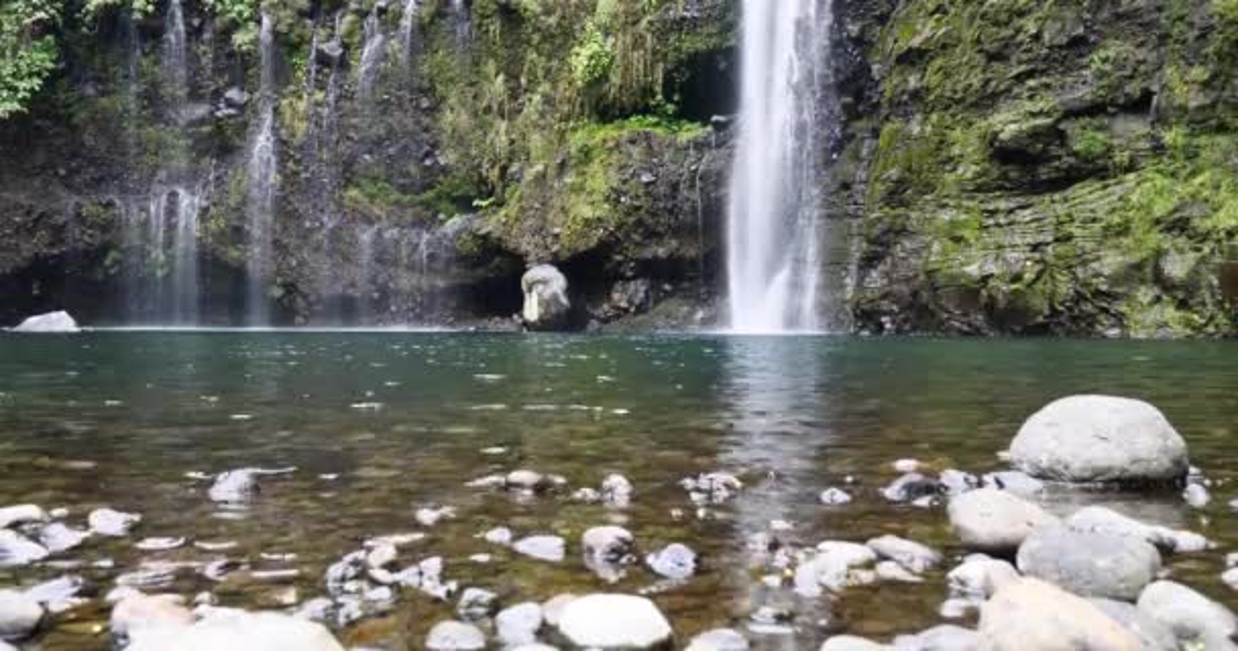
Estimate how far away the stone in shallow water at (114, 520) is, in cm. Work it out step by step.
Edges: (88, 513), (138, 522)
Real span ~ 24.8 cm
Span in the image = sqrt((138 - 88)**2 + (522 - 513)**2) = 51 px
Focal length ~ 980 px
Depth = focal length * real span / span in the image = 980 * 24.8 / 51 = 476.5 cm
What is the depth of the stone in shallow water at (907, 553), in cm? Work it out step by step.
Edges: (872, 537), (934, 565)
Real span ~ 29.1 cm
Span in the image = sqrt((934 - 872)**2 + (565 - 537)**2) = 68 px
Depth = focal length * real span / span in the image = 980 * 29.1 / 68 = 419.4 cm
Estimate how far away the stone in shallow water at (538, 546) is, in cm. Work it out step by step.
Edges: (511, 545), (565, 551)
Real span ~ 25.0 cm
Span in the image = sqrt((565 - 511)**2 + (551 - 545)**2) = 54 px
Depth = focal length * real span / span in the image = 980 * 25.0 / 54 = 453.7 cm
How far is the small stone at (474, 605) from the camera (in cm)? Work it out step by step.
Edges: (456, 603), (496, 603)
Real span ~ 15.1 cm
Span in the image = 496 - 456 = 40 px
Depth = focal length * real span / span in the image = 980 * 15.1 / 40 = 369.9 cm
